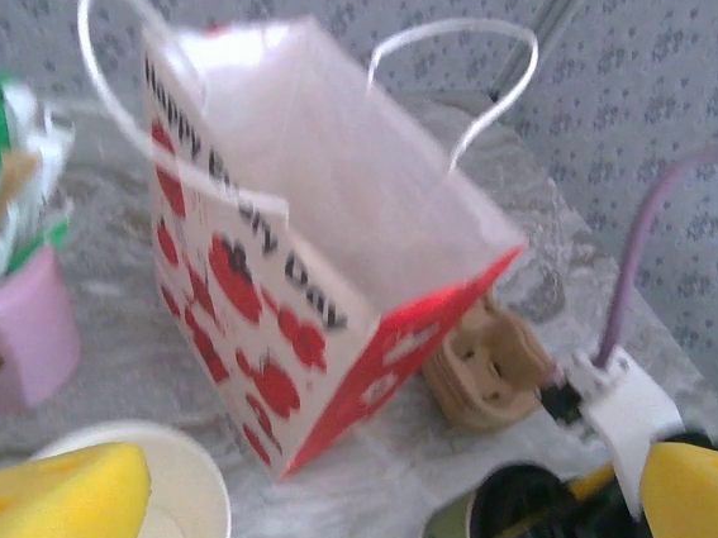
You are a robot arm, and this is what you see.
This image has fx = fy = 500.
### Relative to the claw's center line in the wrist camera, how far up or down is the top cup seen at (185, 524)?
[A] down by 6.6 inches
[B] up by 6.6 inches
A

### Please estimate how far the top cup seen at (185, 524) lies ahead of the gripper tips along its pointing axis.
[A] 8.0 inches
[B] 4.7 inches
B

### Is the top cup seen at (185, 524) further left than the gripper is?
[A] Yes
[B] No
A

